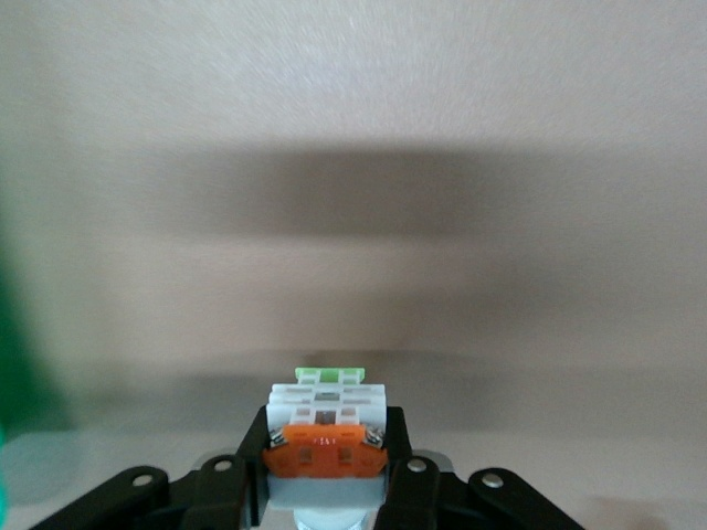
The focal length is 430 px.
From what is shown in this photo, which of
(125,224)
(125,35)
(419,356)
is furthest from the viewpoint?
(419,356)

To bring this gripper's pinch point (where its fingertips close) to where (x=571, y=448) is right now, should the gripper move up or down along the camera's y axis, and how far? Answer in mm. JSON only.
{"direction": "down", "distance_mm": 20}

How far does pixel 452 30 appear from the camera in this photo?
0.127 m

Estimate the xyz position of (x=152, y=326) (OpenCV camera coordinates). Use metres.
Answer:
(-0.079, 0.022, 0.166)

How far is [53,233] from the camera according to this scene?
151mm

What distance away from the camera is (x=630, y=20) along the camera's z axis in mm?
128

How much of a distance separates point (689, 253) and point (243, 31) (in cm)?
17.3

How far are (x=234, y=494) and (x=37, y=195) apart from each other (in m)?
0.122

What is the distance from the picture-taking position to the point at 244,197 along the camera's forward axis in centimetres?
14.7

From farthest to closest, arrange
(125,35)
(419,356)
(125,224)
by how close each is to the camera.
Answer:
(419,356) → (125,224) → (125,35)

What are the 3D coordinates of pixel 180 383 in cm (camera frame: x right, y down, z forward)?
(-7.3, 4.7, 17.7)

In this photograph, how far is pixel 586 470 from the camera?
200 mm

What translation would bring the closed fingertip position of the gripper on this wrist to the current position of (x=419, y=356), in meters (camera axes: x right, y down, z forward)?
(0.035, -0.027, 0.008)

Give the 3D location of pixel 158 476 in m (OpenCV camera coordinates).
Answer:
(-0.051, 0.053, 0.110)

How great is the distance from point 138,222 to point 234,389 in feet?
0.252

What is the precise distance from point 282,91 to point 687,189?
142 millimetres

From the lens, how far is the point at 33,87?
5.25 inches

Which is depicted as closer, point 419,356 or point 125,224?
point 125,224

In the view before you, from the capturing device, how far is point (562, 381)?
7.04 inches

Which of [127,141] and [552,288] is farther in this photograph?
[552,288]

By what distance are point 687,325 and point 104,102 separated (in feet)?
0.747

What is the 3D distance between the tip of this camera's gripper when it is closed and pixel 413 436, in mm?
46

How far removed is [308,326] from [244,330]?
0.083ft

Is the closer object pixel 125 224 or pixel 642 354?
pixel 125 224

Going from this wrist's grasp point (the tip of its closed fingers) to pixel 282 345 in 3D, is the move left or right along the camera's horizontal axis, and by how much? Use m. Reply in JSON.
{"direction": "left", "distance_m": 0.019}

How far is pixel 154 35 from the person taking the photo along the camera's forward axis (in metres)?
0.128

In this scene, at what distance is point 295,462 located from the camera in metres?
0.126
